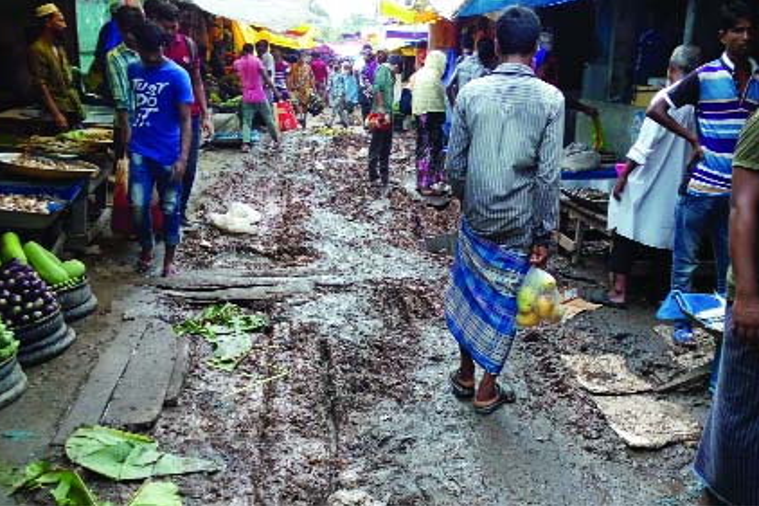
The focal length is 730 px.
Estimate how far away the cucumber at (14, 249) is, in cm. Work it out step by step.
Endpoints: (10, 231), (21, 263)
True size ≈ 22.3 cm
Size in pixels = √((21 - 10)² + (263 - 231)²) = 34 px
Distance from the camera = focal length × true size / size in pixels = 730 × 22.3 / 34 = 478.8 cm
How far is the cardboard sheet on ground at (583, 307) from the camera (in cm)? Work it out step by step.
Endpoints: (561, 319), (601, 304)
True size ≈ 33.8 cm
Size in pixels = √((601 - 561)² + (319 - 304)²) = 43 px
Distance from the camera = focal length × true size / size in pixels = 730 × 33.8 / 43 = 573.8 cm
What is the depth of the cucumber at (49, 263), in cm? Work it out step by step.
Endpoints: (24, 243), (65, 283)
True size ≈ 37.8 cm
Size in pixels = √((65 - 24)² + (283 - 243)²) = 57 px
Distance from the camera = focal length × true size / size in pixels = 730 × 37.8 / 57 = 484.1 cm
